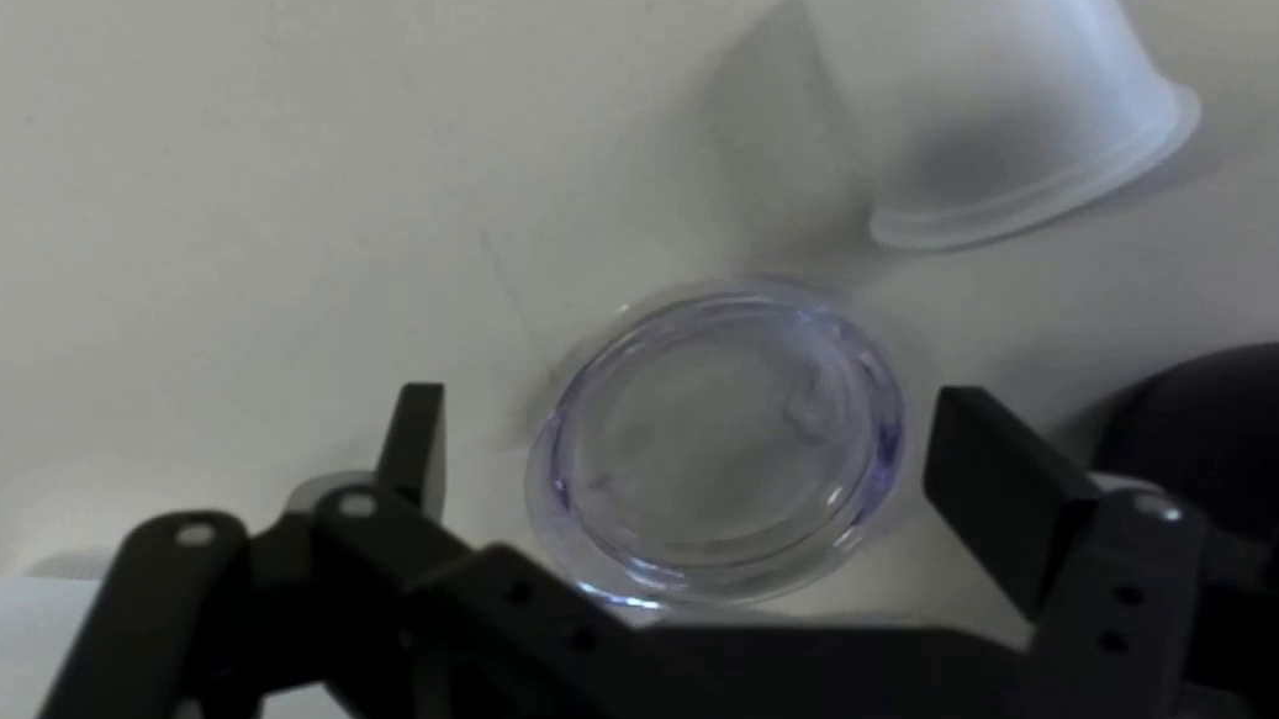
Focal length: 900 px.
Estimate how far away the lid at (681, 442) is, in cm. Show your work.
Actual size ~ 8.2 cm
Edge pixels: (535, 449), (901, 434)
Size in the image = sqrt((901 - 535)**2 + (449 - 434)**2) = 366 px
Depth = focal length * actual size / size in the image = 900 * 8.2 / 366 = 20.2 cm
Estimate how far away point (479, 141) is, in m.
0.17
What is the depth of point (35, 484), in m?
0.20
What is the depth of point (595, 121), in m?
0.17
